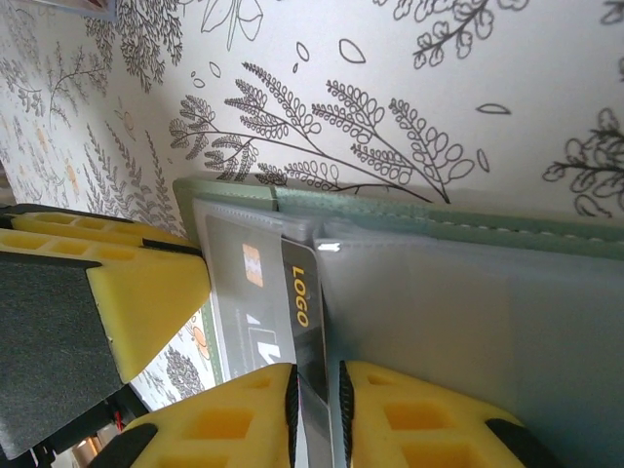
Tell me how far into the scene the point at x=85, y=309 sits, measured from the camera. Reply in plain English.
=> Its depth is about 98 mm.
Is the separation between the point at x=512, y=85 and the camera under 30 mm? (yes/no)
=> No.
I need the actual distance from the point at x=512, y=85 to the point at x=85, y=309, not the on-screen one. Reply in plain English.
=> About 107 mm.
